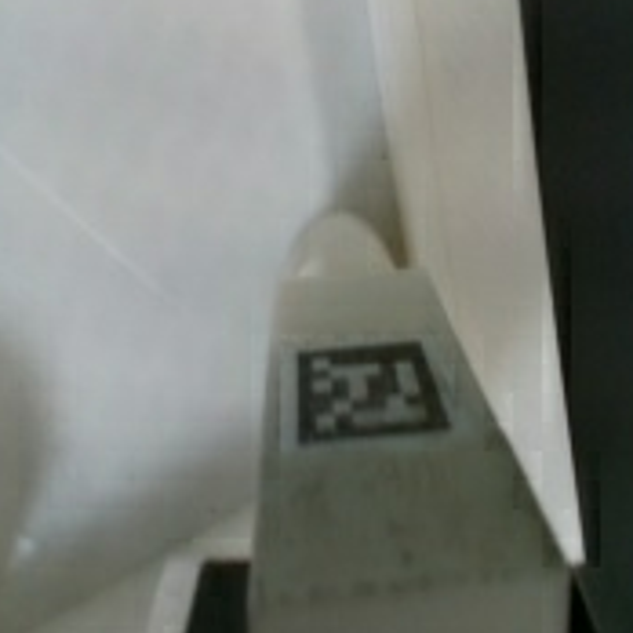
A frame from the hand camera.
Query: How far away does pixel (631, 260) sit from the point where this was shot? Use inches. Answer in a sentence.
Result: Pixel (631, 260) appears at a camera distance of 5.9 in.
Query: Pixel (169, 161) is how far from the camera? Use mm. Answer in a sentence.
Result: Relative to the camera, pixel (169, 161) sits at a depth of 141 mm.
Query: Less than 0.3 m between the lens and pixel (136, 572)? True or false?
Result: true
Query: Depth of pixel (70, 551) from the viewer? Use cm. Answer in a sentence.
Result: From the lens, pixel (70, 551) is about 15.3 cm away.
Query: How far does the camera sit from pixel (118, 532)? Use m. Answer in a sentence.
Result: From the lens, pixel (118, 532) is about 0.153 m away.
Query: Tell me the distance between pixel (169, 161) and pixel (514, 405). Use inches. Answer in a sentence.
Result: In the real scene, pixel (169, 161) and pixel (514, 405) are separated by 3.4 in, point to point.
